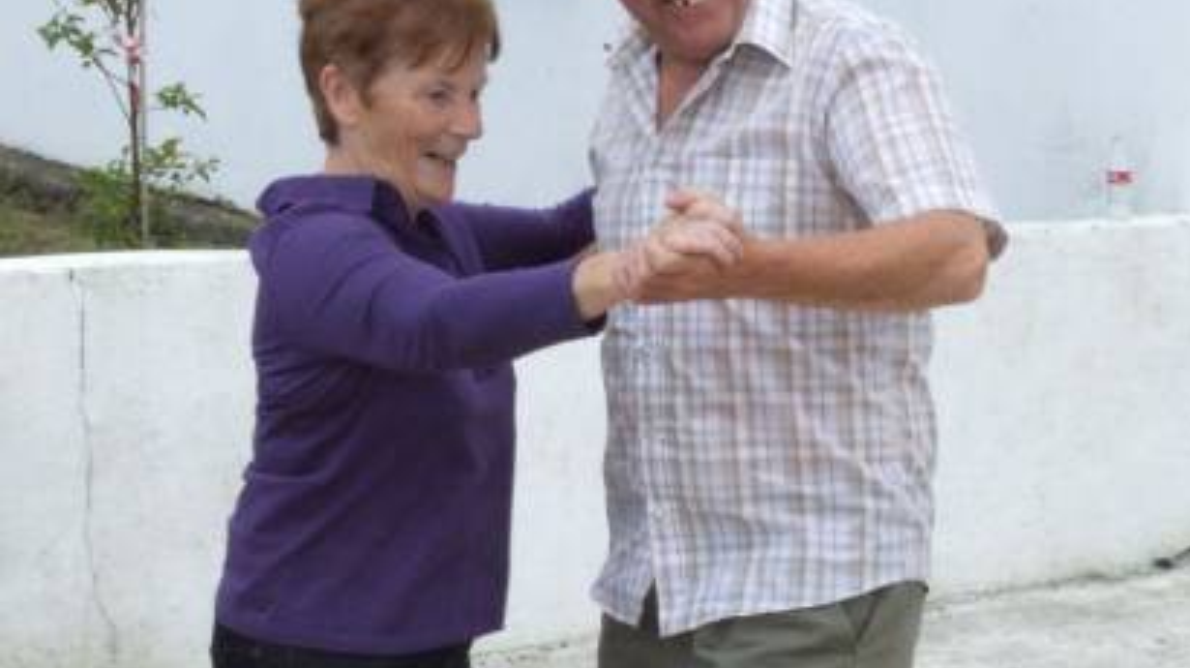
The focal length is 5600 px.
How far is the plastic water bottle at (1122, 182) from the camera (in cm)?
1341.7
